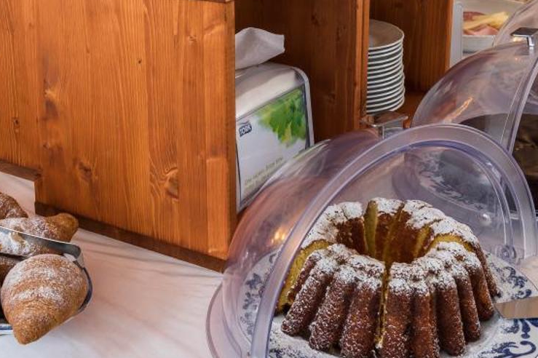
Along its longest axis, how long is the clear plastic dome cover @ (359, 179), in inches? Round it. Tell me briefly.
Approximately 14 inches.

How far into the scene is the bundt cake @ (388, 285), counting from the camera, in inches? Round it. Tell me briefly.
Maybe 45 inches.

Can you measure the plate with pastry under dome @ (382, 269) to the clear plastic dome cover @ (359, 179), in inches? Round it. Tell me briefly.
It comes to 5 inches.

